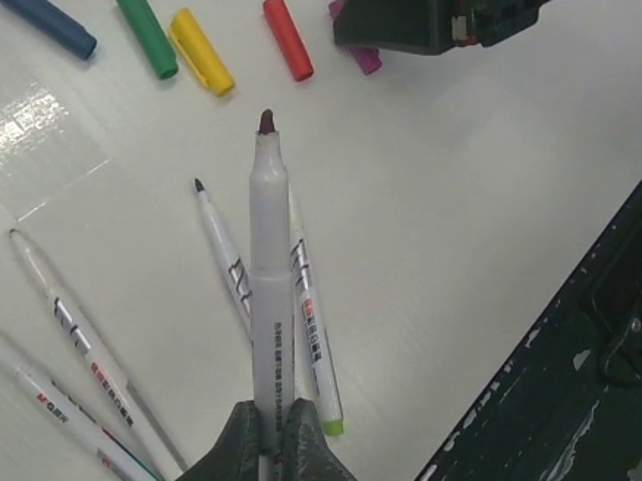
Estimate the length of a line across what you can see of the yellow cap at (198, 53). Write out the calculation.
Physical size: about 4.2 cm
Edge pixels: (174, 15), (224, 95)
Size in pixels = sqrt((224 - 174)^2 + (95 - 15)^2) = 94 px
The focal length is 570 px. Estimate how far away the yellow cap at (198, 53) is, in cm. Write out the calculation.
Distance from the camera = focal length * physical size / size in pixels = 570 * 4.2 / 94 = 25.5 cm
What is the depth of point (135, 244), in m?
0.25
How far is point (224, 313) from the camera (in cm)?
26.3
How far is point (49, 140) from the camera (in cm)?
24.1
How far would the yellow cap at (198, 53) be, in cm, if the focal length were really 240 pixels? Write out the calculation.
Distance from the camera = focal length * physical size / size in pixels = 240 * 4.2 / 94 = 10.7 cm
